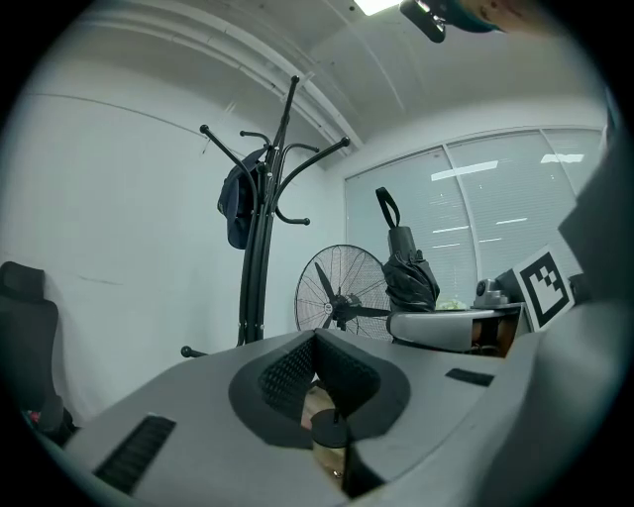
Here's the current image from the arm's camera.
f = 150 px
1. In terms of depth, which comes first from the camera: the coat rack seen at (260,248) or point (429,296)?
point (429,296)
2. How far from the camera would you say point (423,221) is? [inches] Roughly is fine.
approximately 43 inches
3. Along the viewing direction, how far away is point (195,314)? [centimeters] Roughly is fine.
approximately 73 centimeters
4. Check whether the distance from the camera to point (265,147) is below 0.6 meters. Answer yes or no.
yes
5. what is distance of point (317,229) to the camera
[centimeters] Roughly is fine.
approximately 165 centimeters
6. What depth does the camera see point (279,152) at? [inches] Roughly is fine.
approximately 15 inches
